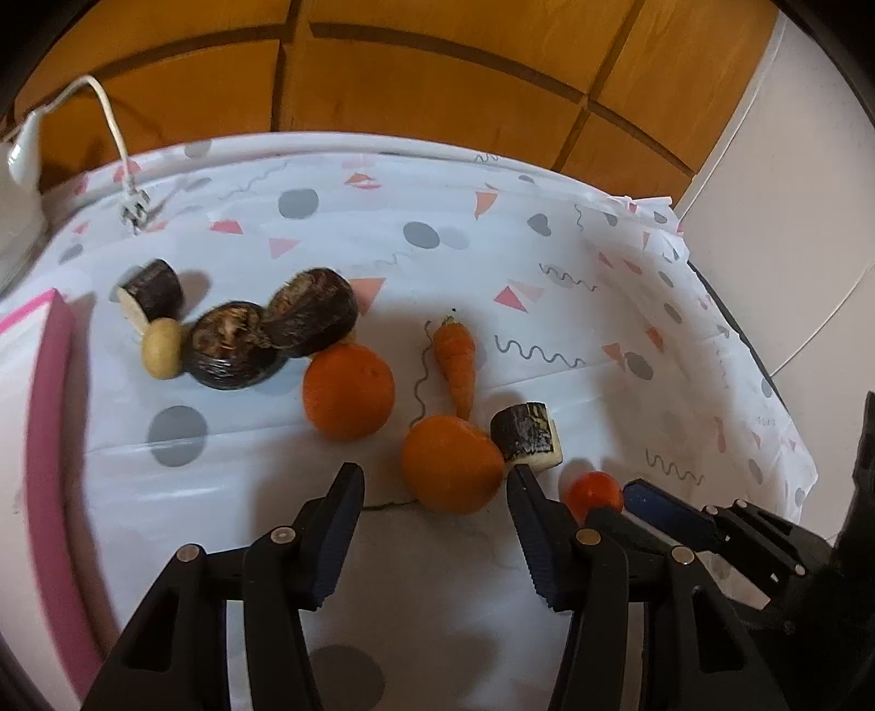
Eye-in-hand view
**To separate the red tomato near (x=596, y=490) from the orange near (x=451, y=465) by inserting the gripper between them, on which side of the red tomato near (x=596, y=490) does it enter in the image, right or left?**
Left

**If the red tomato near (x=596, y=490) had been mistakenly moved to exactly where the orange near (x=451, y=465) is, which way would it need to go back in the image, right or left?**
Right

